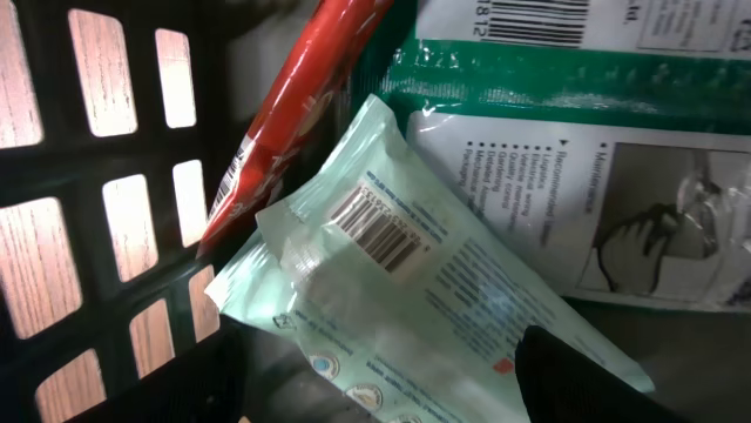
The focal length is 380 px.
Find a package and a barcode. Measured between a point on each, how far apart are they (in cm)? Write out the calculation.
Package: pixel (373, 274), depth ≈ 12.4 cm
Barcode: pixel (533, 22), depth ≈ 10.7 cm
Offset in the image plane ≈ 8.7 cm
Depth offset = 12.4 - 10.7 = 1.7 cm
Straight-line distance = sqrt(offset in the image plane^2 + depth offset^2) = sqrt(8.7^2 + 1.7^2) = 8.9 cm
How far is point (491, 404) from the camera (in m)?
0.135
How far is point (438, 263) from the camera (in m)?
0.123
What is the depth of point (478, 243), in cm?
12.3
